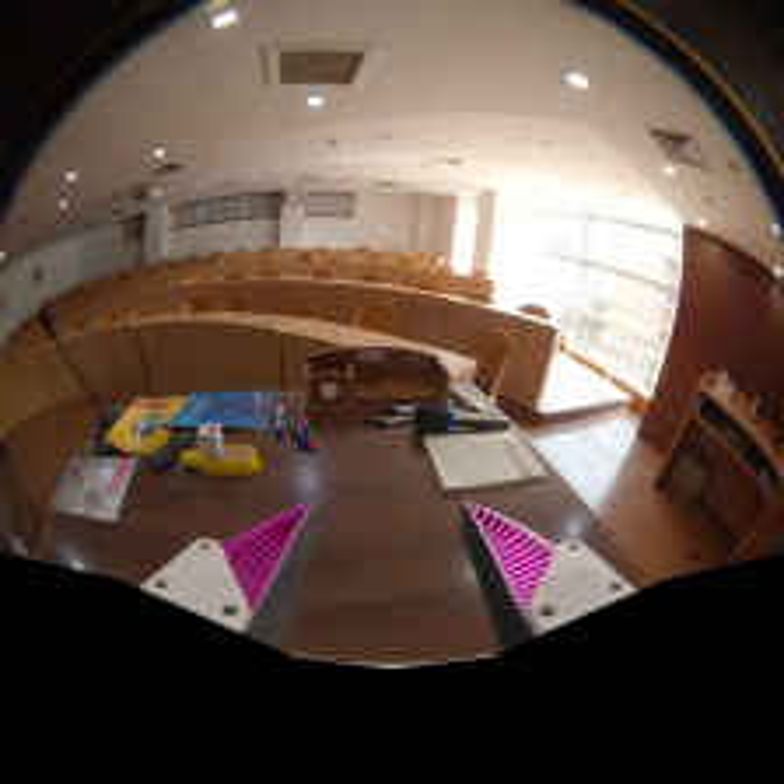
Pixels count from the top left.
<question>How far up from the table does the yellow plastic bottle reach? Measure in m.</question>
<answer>About 0.037 metres.</answer>
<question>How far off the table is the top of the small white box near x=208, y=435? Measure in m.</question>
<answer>About 0.101 metres.</answer>
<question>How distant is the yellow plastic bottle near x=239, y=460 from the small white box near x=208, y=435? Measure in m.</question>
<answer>About 0.083 metres.</answer>
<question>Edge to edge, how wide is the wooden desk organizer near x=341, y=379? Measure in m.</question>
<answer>About 0.156 metres.</answer>
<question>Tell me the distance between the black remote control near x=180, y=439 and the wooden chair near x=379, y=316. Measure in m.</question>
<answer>About 2.317 metres.</answer>
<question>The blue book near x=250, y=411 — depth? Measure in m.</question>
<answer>About 0.767 metres.</answer>
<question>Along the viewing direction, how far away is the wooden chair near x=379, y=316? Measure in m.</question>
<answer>About 2.740 metres.</answer>
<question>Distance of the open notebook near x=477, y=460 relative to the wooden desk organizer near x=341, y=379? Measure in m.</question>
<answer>About 0.398 metres.</answer>
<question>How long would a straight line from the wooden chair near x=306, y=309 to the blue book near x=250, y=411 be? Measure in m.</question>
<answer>About 2.021 metres.</answer>
